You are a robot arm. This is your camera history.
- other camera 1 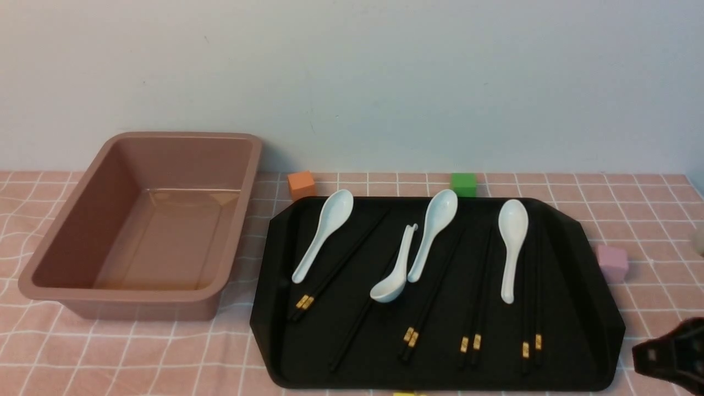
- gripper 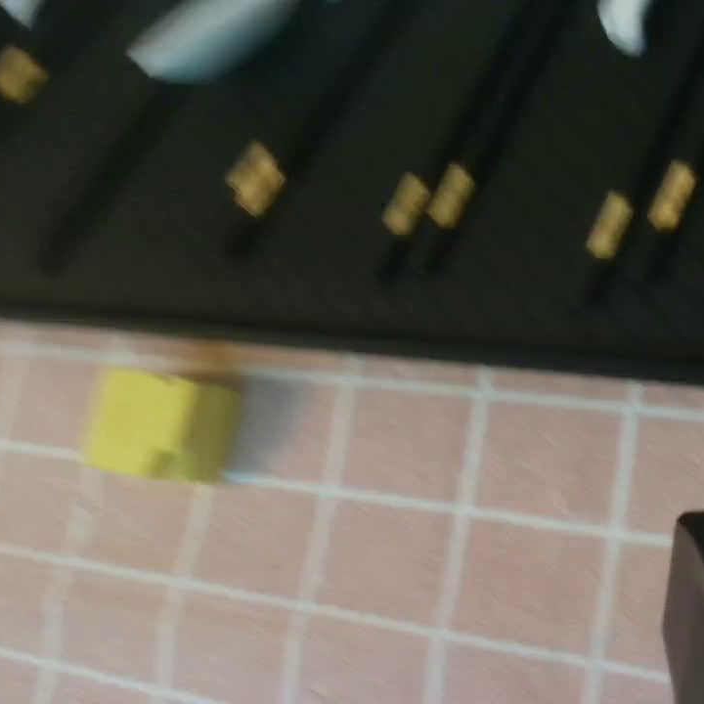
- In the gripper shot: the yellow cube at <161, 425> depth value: 30.5 cm
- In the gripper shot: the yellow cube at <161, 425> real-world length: 5.4 cm
